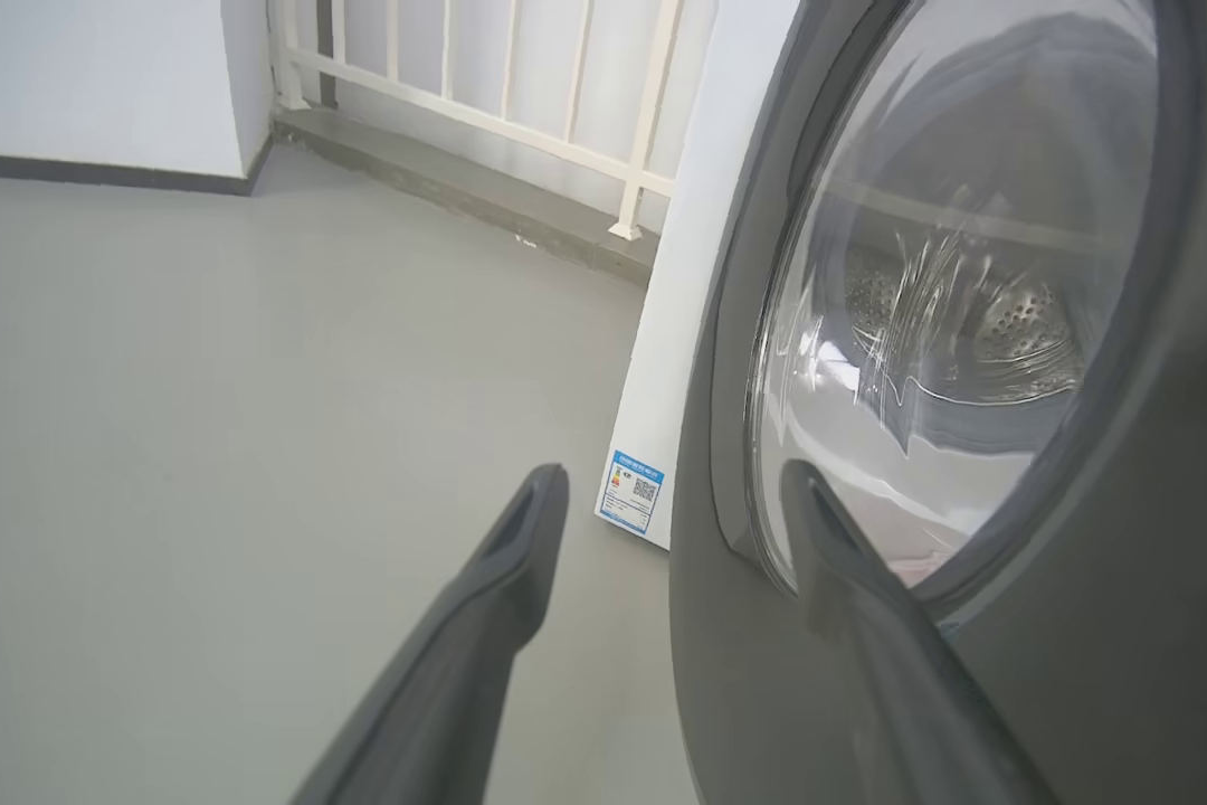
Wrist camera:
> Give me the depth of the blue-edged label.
691 mm
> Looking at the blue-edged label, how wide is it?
72 mm
